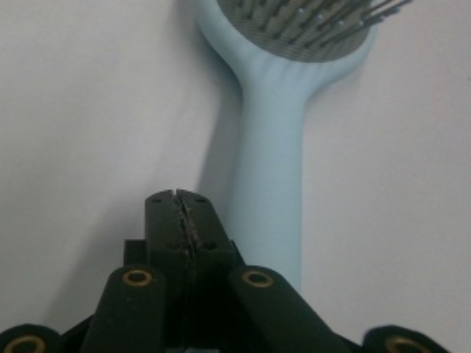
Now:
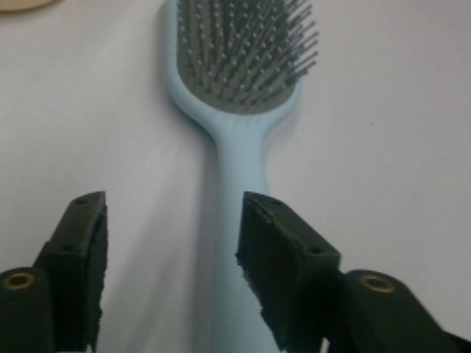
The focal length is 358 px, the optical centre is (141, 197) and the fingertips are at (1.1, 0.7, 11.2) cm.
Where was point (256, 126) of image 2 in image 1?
[306, 78]
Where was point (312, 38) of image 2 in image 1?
out of view
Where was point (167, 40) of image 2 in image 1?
out of view
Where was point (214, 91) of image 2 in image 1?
[257, 19]
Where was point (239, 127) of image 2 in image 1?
[284, 77]
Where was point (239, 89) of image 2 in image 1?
[292, 21]
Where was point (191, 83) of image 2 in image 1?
[229, 3]
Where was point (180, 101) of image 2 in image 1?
[208, 28]
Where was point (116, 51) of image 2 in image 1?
out of view
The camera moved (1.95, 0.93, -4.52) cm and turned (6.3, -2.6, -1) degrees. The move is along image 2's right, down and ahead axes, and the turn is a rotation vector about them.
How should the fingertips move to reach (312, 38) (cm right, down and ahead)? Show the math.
Match in image 1: out of view, so can't triangulate
Depth: about 22.3 cm
Right of the camera = (x - centre x) * depth / focal length = (312 - 141) * 22.3 / 358 = 10.7 cm
Down from the camera = (y - centre y) * depth / focal length = (38 - 197) * 22.3 / 358 = -9.9 cm
Offset = (right, down, depth) - fingertips = (10.7, -9.9, 22.3) - (1.1, 0.7, 11.2) = (9.6, -10.6, 11.1) cm
Would closing now pinch that exact spot? no
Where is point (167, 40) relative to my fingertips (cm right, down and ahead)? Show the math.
Match in image 1: out of view, so can't triangulate
Depth: about 19.9 cm
Right of the camera = (x - centre x) * depth / focal length = (167 - 141) * 19.9 / 358 = 1.4 cm
Down from the camera = (y - centre y) * depth / focal length = (40 - 197) * 19.9 / 358 = -8.7 cm
Offset = (right, down, depth) - fingertips = (1.4, -8.7, 19.9) - (1.1, 0.7, 11.2) = (0.3, -9.4, 8.7) cm
Would closing now pinch that exact spot? no
